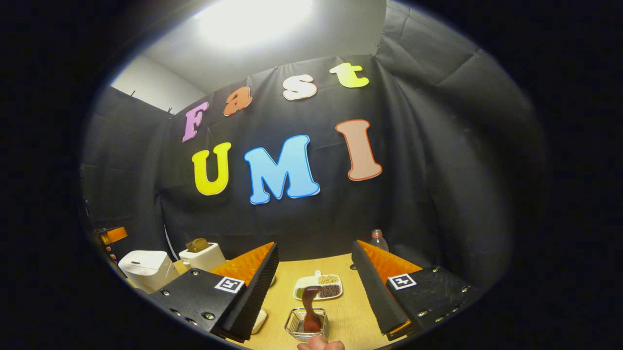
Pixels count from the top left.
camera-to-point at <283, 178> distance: 68.2 cm.
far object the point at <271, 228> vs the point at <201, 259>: The point at <271, 228>.
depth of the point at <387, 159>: 62.4 cm.
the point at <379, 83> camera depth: 64.8 cm.
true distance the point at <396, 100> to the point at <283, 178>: 70.3 cm.
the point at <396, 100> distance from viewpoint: 59.5 cm.
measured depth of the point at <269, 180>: 69.5 cm.
